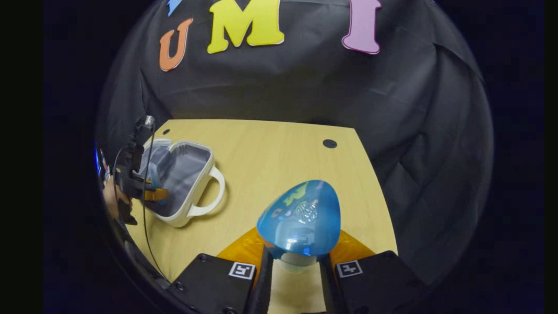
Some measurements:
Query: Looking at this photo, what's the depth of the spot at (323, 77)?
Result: Around 57.6 cm
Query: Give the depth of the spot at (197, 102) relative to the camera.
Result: Around 70.0 cm
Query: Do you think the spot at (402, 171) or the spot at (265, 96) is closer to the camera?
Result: The spot at (265, 96)
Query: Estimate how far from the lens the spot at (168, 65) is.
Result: Around 55.1 cm
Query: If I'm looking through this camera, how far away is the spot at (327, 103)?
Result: Around 65.8 cm
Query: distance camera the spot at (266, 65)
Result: Around 56.3 cm
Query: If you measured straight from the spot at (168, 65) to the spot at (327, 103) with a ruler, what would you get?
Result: Around 75.4 cm
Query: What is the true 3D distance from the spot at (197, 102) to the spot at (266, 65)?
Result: Around 37.3 cm
